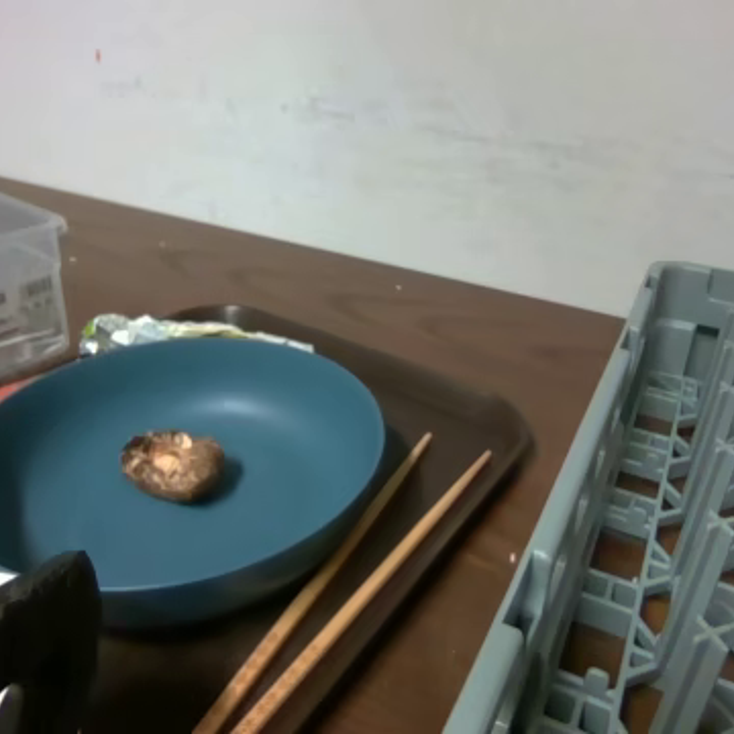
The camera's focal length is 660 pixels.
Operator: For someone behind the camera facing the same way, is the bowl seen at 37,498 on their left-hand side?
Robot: yes
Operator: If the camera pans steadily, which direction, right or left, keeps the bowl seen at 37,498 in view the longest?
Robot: left
